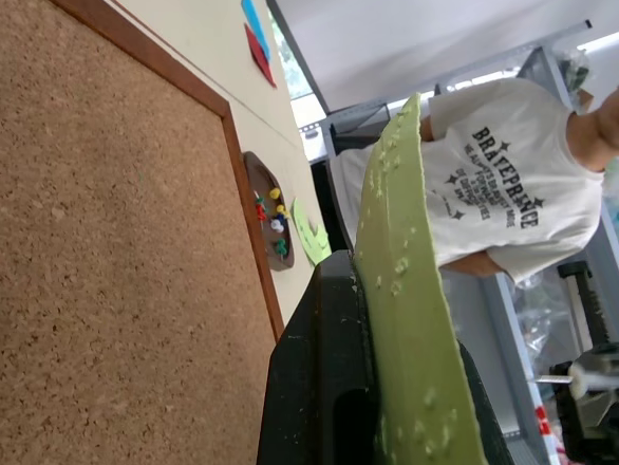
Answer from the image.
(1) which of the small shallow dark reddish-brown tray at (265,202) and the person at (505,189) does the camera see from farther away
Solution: the person
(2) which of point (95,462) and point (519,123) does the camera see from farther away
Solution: point (519,123)
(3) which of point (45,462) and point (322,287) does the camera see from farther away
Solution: point (45,462)
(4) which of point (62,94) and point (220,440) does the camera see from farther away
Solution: point (220,440)
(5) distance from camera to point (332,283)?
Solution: 74 mm
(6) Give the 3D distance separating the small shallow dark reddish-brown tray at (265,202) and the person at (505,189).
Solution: 720 mm
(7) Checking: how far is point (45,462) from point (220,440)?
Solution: 91 mm
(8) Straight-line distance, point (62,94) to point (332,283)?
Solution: 130 mm
